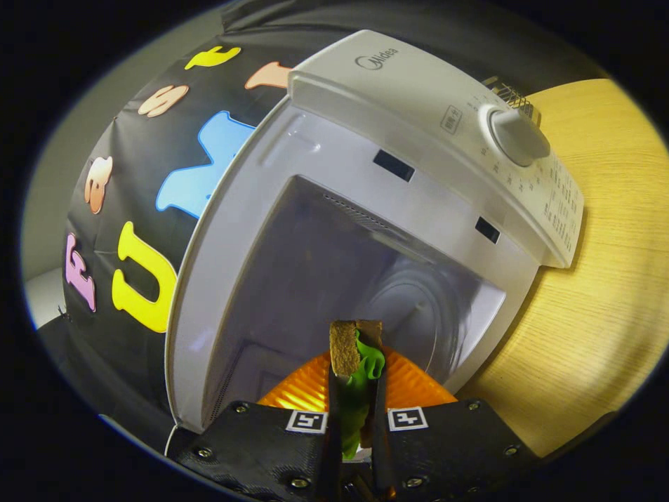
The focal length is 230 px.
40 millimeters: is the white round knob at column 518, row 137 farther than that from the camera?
yep
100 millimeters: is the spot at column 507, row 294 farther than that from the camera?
yep
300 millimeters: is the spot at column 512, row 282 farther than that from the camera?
nope
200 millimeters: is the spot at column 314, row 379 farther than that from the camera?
nope
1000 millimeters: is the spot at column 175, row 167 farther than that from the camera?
nope
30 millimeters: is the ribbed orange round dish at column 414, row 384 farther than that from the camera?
yep
